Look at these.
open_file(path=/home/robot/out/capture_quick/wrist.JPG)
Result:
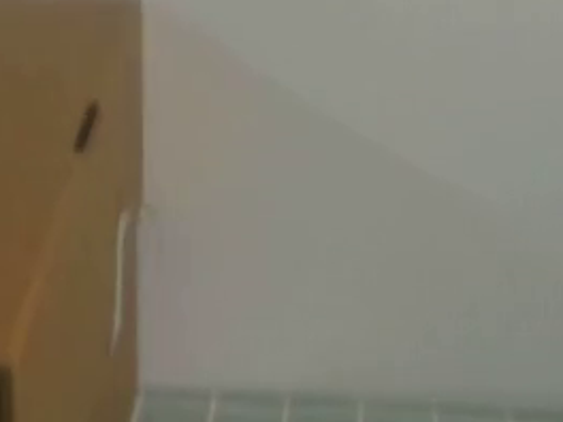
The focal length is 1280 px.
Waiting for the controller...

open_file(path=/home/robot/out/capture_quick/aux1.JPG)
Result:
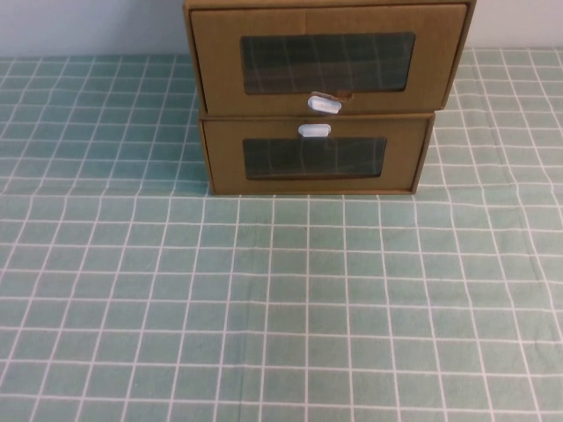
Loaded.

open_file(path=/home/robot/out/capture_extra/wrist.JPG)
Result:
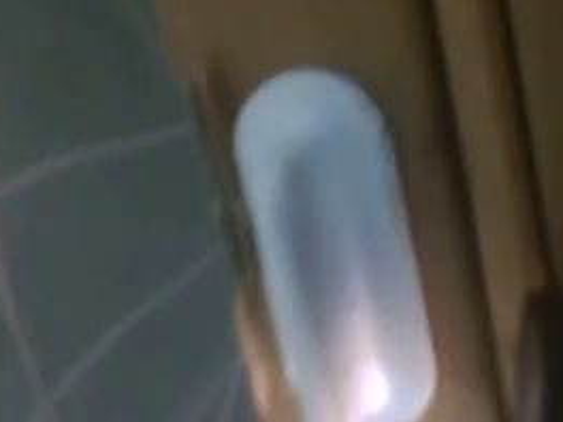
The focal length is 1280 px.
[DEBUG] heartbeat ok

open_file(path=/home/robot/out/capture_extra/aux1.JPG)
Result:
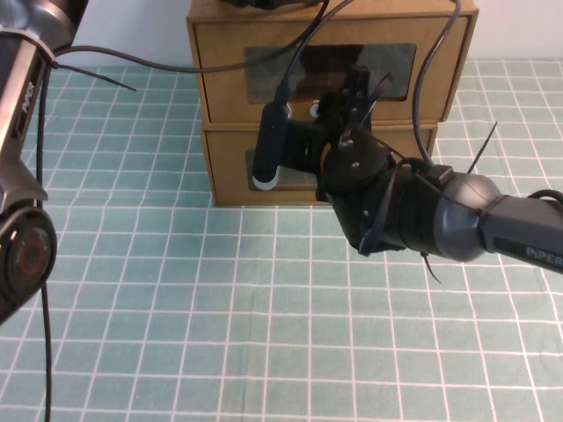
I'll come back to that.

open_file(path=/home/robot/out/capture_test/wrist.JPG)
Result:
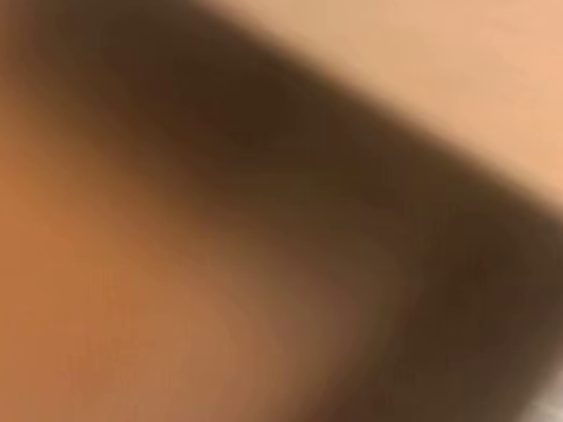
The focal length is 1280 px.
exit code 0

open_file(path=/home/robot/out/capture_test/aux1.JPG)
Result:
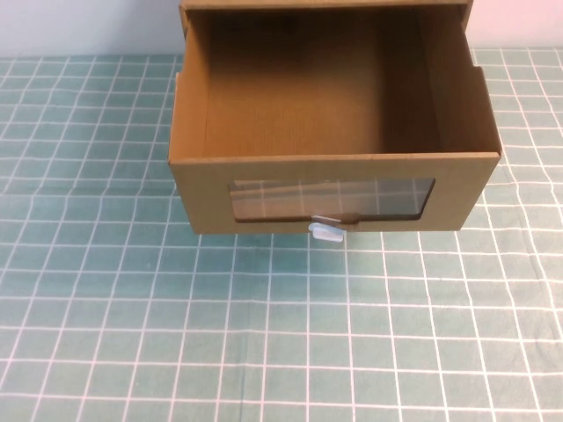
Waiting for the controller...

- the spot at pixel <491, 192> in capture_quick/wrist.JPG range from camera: 751 millimeters
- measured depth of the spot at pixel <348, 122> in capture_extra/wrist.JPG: 112 millimeters
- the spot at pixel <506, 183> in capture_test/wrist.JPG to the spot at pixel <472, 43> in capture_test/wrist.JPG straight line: 72 millimeters
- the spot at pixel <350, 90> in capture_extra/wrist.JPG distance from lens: 113 millimeters
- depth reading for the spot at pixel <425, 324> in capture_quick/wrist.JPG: 800 millimeters
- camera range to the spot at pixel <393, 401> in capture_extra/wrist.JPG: 124 millimeters
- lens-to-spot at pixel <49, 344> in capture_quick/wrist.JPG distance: 504 millimeters
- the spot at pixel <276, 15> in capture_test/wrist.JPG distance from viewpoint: 436 millimeters
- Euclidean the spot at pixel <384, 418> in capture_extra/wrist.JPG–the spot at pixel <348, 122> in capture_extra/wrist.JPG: 31 millimeters
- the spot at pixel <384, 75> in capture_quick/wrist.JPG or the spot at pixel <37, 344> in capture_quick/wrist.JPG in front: The spot at pixel <37, 344> in capture_quick/wrist.JPG
